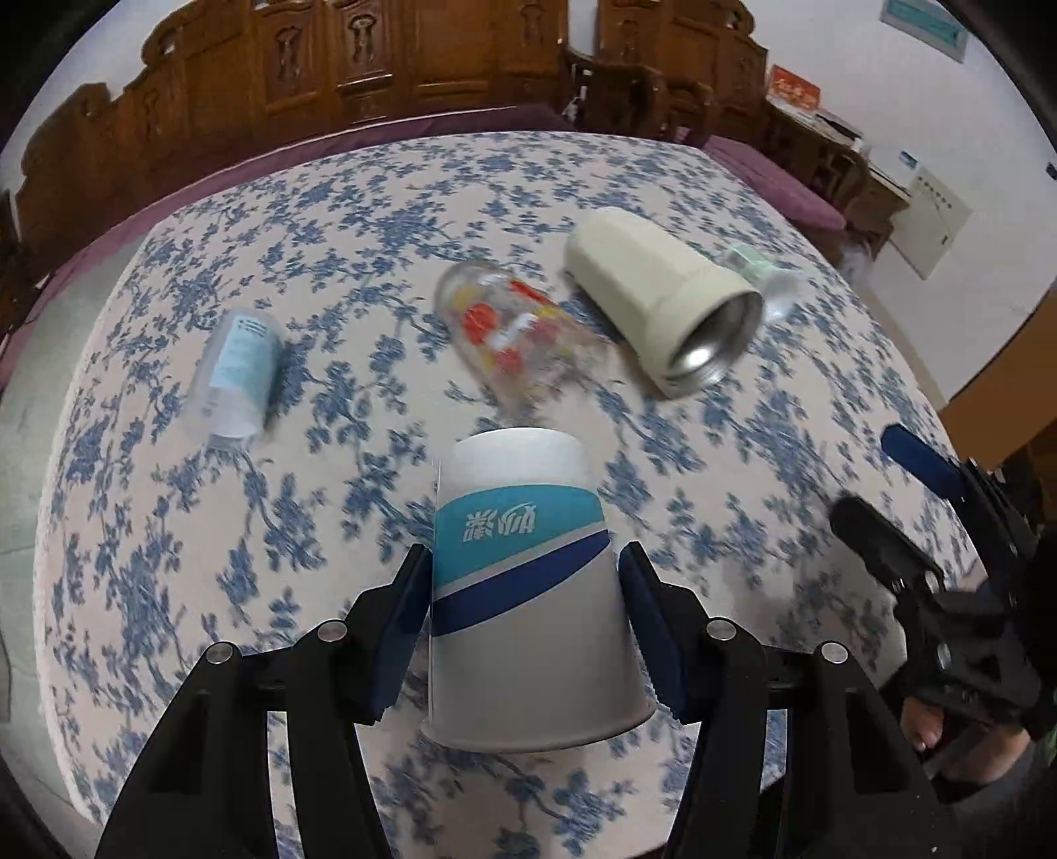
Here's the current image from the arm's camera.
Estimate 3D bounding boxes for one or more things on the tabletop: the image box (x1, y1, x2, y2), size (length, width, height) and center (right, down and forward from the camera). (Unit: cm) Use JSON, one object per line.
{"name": "clear plastic cup", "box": [435, 260, 605, 418], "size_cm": [10.5, 7.4, 6.1], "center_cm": [-1.2, -5.0, 23.3]}

